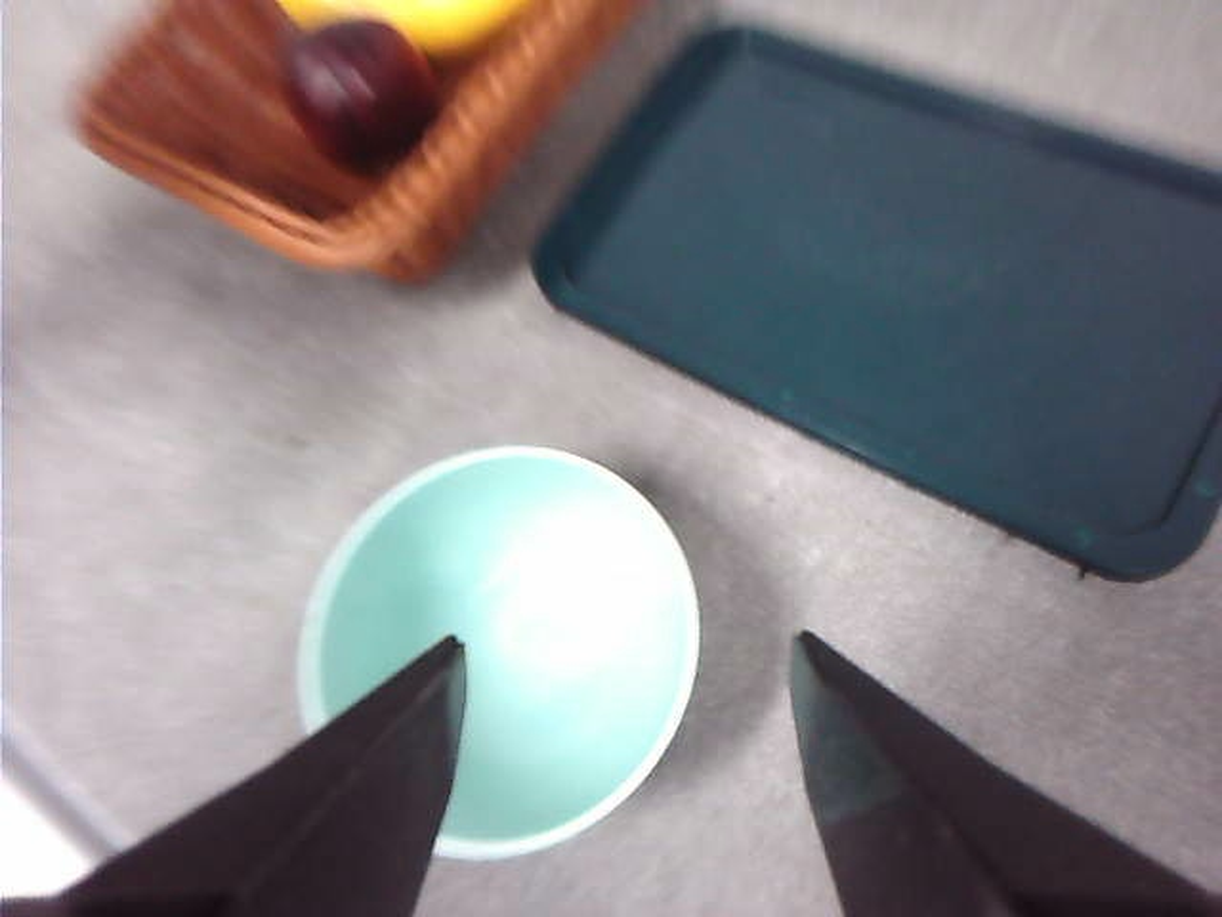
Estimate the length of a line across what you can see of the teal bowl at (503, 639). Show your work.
Real size ≈ 11.6 cm
Opposite edges: (367, 512), (645, 774)
Size in the image = sqrt((645 - 367)^2 + (774 - 512)^2) = 382 px
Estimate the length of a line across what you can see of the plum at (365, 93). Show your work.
Real size ≈ 6.2 cm
Opposite edges: (296, 112), (434, 75)
Size in the image = sqrt((434 - 296)^2 + (112 - 75)^2) = 143 px
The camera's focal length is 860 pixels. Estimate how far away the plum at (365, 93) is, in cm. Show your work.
Distance from the camera = focal length * real size / size in the image = 860 * 6.2 / 143 = 37.3 cm
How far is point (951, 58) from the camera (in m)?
0.370
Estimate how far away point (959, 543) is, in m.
0.292
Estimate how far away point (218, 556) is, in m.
0.348
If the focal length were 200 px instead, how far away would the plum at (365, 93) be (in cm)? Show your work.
Distance from the camera = focal length * real size / size in the image = 200 * 6.2 / 143 = 8.7 cm
